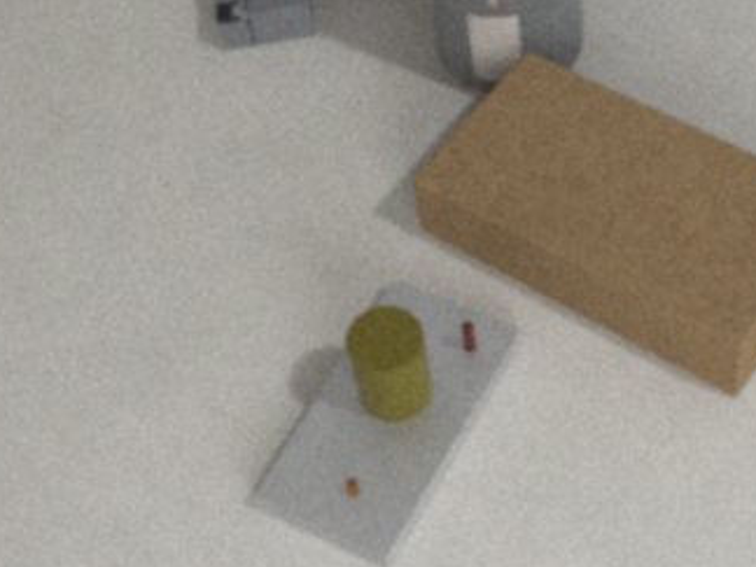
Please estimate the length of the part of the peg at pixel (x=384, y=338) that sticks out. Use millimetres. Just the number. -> 37
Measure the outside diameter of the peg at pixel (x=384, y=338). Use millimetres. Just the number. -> 29
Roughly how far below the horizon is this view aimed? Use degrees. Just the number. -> 55
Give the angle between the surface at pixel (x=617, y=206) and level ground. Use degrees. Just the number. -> 0
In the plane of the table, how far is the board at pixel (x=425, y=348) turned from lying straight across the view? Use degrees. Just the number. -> 61
